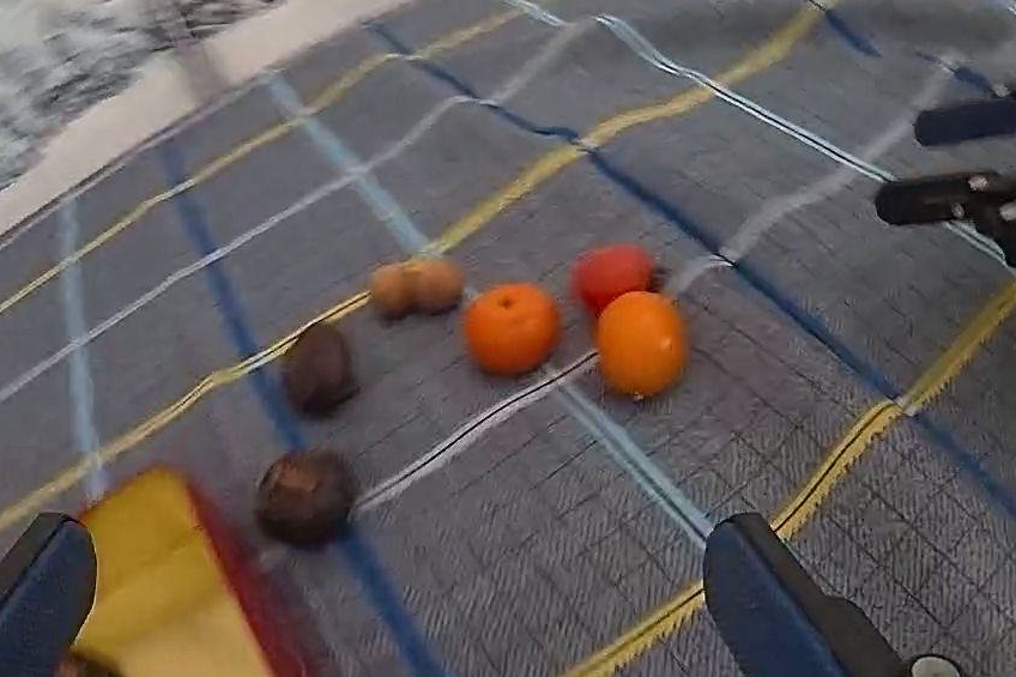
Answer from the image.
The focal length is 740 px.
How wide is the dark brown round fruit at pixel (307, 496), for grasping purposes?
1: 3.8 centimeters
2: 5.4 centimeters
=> 1
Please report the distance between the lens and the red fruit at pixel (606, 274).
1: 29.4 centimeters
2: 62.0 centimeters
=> 1
